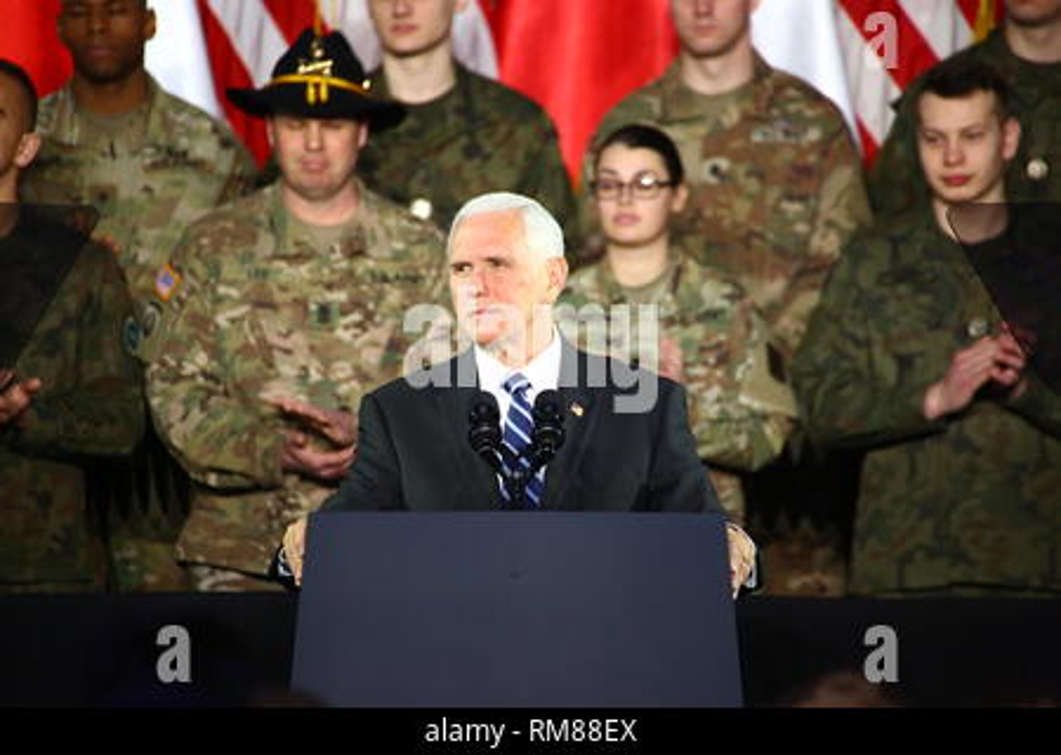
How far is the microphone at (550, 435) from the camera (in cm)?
637.5
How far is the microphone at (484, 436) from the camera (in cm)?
641.4
